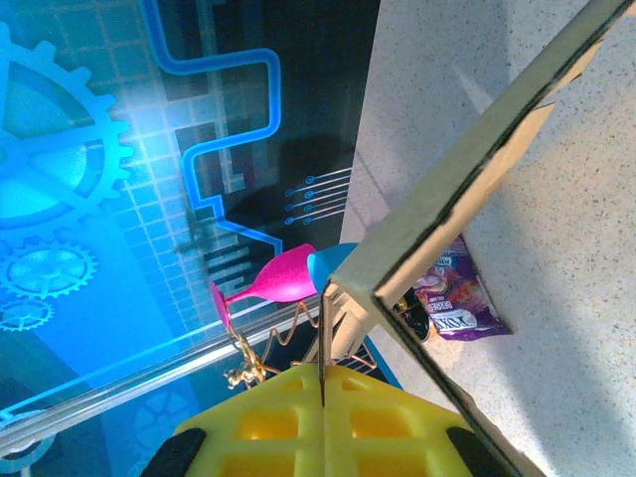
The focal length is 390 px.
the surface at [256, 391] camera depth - 7.7 cm
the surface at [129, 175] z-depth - 52.0 cm
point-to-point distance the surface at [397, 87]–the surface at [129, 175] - 38.2 cm
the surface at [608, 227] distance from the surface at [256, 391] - 38.0 cm
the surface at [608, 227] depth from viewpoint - 34.2 cm
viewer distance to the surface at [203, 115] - 50.7 cm
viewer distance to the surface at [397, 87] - 53.2 cm
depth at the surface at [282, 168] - 64.1 cm
